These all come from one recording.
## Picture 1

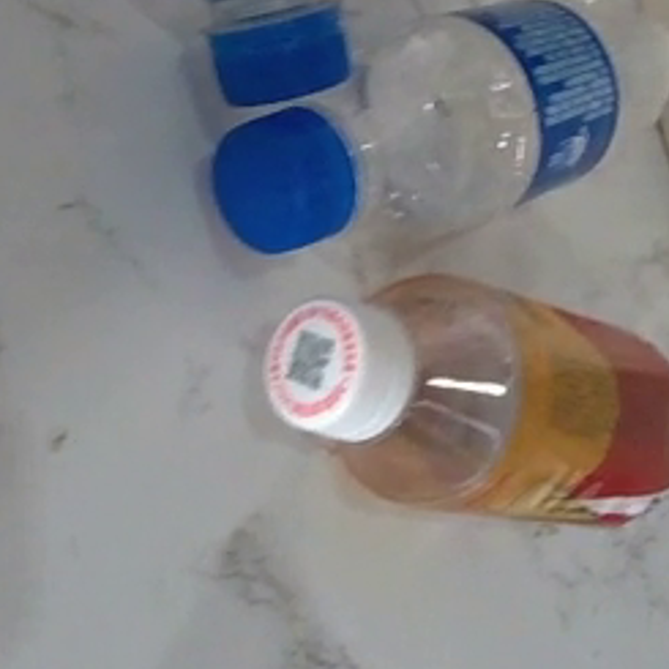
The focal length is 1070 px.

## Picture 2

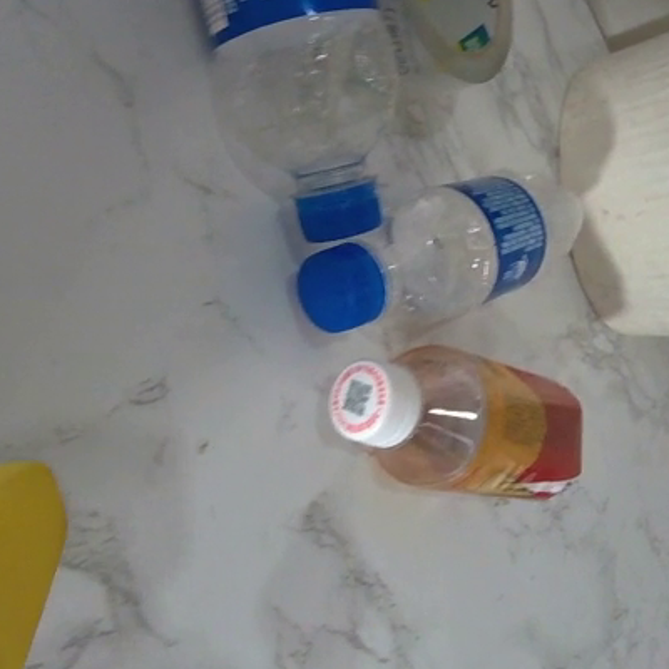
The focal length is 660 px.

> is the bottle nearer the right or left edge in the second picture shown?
right
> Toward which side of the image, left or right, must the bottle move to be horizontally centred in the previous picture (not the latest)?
left
